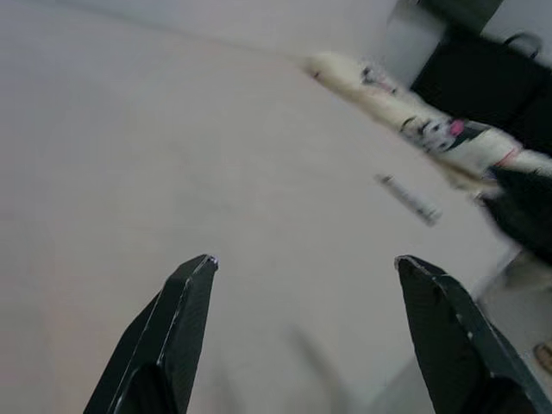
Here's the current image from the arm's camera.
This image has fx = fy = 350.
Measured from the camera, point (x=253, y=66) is 87.7 cm away.
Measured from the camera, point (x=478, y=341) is 7.1 cm away.
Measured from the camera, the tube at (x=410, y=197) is 65.6 cm away.
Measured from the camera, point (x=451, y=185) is 82.2 cm away.
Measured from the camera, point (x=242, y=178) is 46.7 cm away.
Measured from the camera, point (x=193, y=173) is 43.2 cm away.
